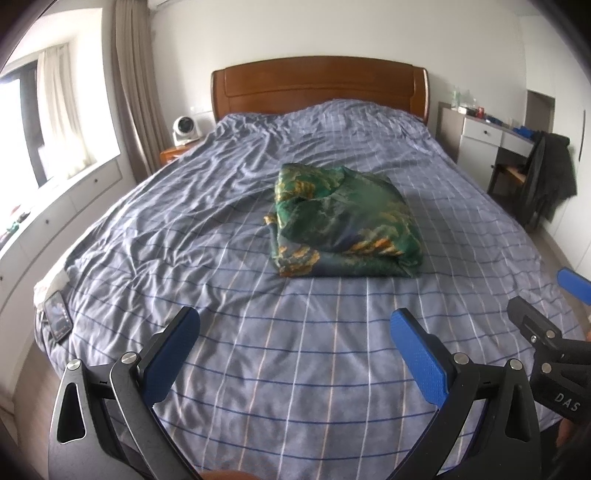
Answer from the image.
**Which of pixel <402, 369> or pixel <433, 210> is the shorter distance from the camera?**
Pixel <402, 369>

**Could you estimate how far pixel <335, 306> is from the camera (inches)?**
Approx. 13.5 in

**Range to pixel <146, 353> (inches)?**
Approx. 2.6 in

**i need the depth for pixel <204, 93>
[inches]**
Approx. 67.7 in

